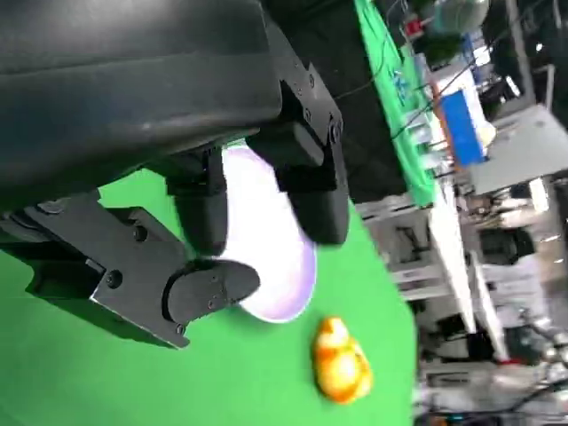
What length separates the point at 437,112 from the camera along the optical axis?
1.09 metres

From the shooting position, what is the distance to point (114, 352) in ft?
0.77

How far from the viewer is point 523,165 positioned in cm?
129.0

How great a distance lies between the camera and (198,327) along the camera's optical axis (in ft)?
0.99

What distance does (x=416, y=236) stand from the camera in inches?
145.03

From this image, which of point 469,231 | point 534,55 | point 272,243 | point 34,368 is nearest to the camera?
point 34,368

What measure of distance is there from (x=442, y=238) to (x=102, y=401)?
124.6cm

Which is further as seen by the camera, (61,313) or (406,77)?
(406,77)

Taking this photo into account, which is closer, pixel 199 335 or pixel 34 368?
pixel 34 368

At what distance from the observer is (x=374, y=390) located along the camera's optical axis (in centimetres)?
55.4

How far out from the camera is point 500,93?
4588 mm

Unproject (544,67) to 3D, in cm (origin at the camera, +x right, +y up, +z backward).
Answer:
(325.2, 188.3, -439.2)

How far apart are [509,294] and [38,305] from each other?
437.3cm

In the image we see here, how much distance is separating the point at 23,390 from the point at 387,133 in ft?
3.27

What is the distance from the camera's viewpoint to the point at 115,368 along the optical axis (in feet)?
0.77

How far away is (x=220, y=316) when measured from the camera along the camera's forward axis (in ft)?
1.07

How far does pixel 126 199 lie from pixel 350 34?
808mm

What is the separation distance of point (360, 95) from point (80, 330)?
91.9 cm

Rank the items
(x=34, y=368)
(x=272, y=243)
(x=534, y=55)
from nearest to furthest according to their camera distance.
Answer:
1. (x=34, y=368)
2. (x=272, y=243)
3. (x=534, y=55)

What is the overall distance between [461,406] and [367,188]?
154.0 cm

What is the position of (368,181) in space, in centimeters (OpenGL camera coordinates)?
(25.6, 10.6, -112.3)

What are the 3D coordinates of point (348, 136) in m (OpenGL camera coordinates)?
(0.179, 0.236, -1.053)

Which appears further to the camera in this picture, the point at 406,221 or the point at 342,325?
the point at 406,221
